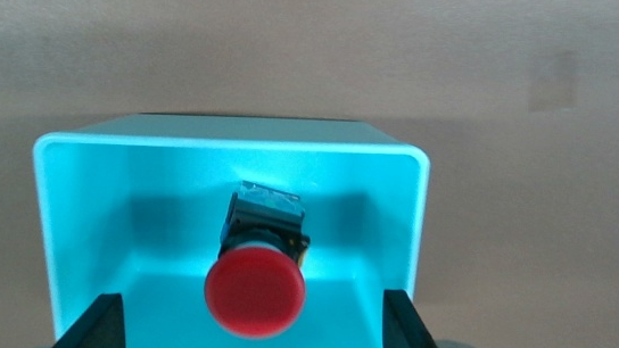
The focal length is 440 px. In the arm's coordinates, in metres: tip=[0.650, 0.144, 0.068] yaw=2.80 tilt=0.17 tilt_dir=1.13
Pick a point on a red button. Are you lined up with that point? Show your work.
Red button: pixel (255, 288)
Going straight down, the gripper lands at: (255, 302)
Gap right in the image ~ 0.001 m
Gap up in the image ~ 0.010 m
Image right, in the arm's axes = (cos(yaw), sin(yaw)) = (cos(2.80), sin(2.80)) = (-0.942, 0.335)
Image up, in the arm's axes = (-sin(yaw), cos(yaw)) = (-0.335, -0.942)
Move = gap right * image right + gap up * image up = 0.001 * (-0.942, 0.335) + 0.010 * (-0.335, -0.942) = (-0.004, -0.009) m
New position = tip + move = (0.650, 0.144) + (-0.004, -0.009) = (0.646, 0.135) m
Distance to move = sqrt((-0.004)**2 + (-0.009)**2) = 0.010 m
Lined up (within 0.02 m)? 0.010 < 0.02, so yes
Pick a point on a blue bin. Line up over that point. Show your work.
Blue bin: pixel (58, 234)
Going straight down, the gripper lands at: (255, 302)
Gap right in the image ~ -0.075 m
Gap up in the image ~ 0.024 m
Image right, in the arm's axes = (cos(yaw), sin(yaw)) = (cos(2.80), sin(2.80)) = (-0.942, 0.335)
Image up, in the arm's axes = (-sin(yaw), cos(yaw)) = (-0.335, -0.942)
Move = gap right * image right + gap up * image up = -0.075 * (-0.942, 0.335) + 0.024 * (-0.335, -0.942) = (0.063, -0.048) m
New position = tip + move = (0.650, 0.144) + (0.063, -0.048) = (0.713, 0.096) m
Distance to move = sqrt(0.063**2 + (-0.048)**2) = 0.079 m
Lined up already (within 0.02 m)? 0.079 >= 0.02, so no
